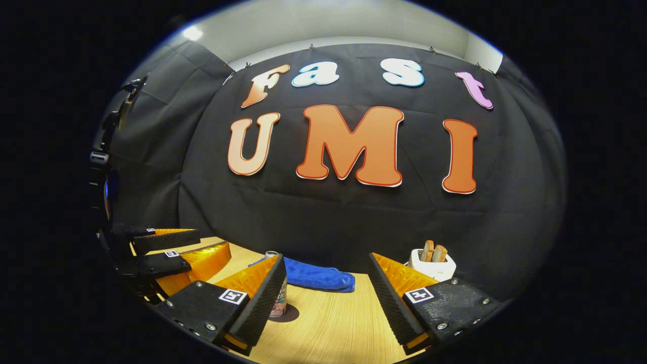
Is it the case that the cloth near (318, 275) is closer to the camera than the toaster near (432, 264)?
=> no
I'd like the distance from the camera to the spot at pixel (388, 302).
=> 7.3 cm
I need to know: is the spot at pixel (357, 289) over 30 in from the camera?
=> no
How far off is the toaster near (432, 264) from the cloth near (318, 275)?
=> 34.2 cm
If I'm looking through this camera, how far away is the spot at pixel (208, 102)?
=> 74.5 cm
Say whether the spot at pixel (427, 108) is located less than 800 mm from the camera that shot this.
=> yes
